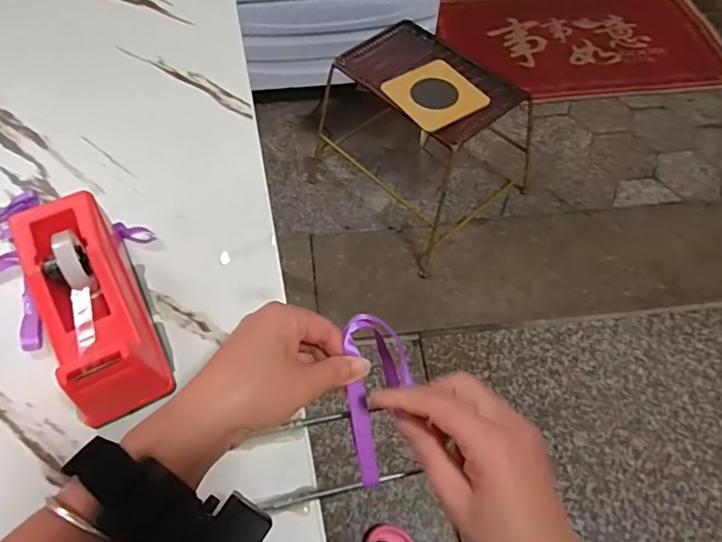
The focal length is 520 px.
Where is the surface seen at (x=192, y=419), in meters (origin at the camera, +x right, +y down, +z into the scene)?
(-0.083, 0.073, 0.252)

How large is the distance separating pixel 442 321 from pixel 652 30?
1.468m

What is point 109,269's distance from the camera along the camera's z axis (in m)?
0.350

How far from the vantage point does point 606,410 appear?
111.1 cm

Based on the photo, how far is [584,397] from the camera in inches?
44.34

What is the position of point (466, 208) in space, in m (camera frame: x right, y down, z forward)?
(0.285, -0.170, 1.405)

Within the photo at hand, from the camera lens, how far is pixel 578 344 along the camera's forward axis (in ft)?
3.935

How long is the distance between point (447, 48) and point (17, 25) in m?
0.915

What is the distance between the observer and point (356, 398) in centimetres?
33.3

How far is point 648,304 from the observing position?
125.8cm

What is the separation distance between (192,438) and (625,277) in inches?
50.21

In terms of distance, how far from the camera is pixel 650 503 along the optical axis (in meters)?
1.015

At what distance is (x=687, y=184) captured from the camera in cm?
144.3

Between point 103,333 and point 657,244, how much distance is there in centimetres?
137.8

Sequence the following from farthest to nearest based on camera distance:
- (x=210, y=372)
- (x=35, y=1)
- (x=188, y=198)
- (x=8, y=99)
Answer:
(x=35, y=1)
(x=8, y=99)
(x=188, y=198)
(x=210, y=372)

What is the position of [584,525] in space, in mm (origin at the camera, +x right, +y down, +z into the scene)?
(421, 479, 985)

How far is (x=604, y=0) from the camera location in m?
1.979

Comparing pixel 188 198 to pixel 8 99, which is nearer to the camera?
pixel 188 198

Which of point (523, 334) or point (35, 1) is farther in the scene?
point (523, 334)

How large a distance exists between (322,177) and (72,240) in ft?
3.763

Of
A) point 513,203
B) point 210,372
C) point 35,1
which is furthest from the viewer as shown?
point 513,203

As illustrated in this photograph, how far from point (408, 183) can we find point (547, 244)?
399 millimetres
